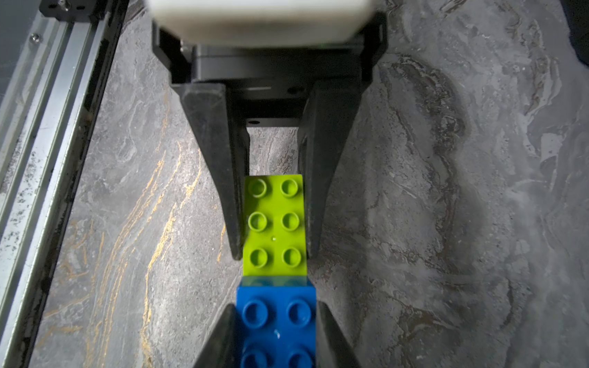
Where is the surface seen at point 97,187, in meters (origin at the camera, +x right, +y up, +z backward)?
(-0.197, -0.003, -0.217)

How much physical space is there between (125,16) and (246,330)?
0.36 meters

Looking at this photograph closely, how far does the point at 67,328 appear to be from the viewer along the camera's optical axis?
18.6 centimetres

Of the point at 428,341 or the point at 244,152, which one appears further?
the point at 428,341

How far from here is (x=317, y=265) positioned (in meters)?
0.22

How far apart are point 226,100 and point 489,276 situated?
268 millimetres

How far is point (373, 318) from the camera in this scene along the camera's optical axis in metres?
0.21

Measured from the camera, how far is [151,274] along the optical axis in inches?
7.95

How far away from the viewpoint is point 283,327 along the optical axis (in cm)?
8.9

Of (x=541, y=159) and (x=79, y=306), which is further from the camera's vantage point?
(x=541, y=159)

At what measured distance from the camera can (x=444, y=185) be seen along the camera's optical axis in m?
0.24

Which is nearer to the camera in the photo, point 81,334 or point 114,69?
point 81,334

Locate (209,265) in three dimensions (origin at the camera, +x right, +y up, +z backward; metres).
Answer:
(-0.079, -0.070, -0.207)

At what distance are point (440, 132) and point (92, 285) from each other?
367 millimetres

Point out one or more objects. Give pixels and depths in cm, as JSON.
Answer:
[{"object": "green brick", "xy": [274, 223], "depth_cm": 11.8}, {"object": "dark blue brick", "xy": [276, 337], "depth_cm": 8.8}]

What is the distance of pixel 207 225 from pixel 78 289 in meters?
0.12

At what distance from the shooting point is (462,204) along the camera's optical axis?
240 millimetres

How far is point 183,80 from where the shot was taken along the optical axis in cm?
9.9
